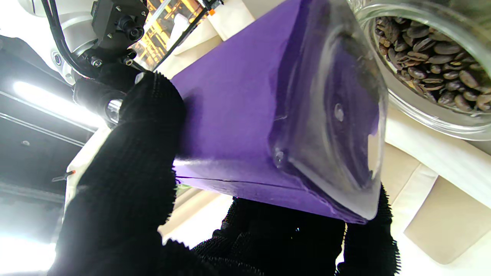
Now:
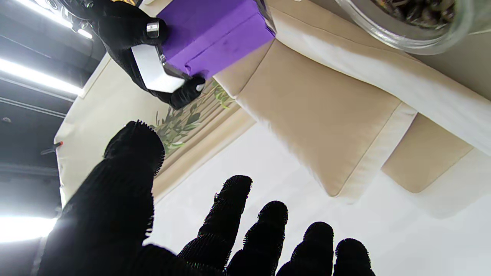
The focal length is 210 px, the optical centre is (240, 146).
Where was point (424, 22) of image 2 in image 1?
[457, 107]
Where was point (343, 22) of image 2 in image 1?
hidden
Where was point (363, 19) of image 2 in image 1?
[392, 96]
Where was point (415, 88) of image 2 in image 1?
[434, 151]
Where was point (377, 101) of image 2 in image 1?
[395, 160]
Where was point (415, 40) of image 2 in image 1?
[448, 122]
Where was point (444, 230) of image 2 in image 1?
out of view
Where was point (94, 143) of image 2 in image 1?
hidden
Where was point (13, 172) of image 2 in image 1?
[19, 195]
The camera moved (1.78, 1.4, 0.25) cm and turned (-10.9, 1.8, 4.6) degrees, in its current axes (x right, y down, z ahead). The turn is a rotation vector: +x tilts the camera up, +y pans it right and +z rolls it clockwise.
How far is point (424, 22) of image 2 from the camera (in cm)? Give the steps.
In image 1: (457, 107)
Lens distortion: too large to triangulate
Depth by eye ~ 11.5 cm
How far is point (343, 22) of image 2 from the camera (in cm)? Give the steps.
In image 1: hidden, so can't triangulate
Depth by eye ~ 47.9 cm
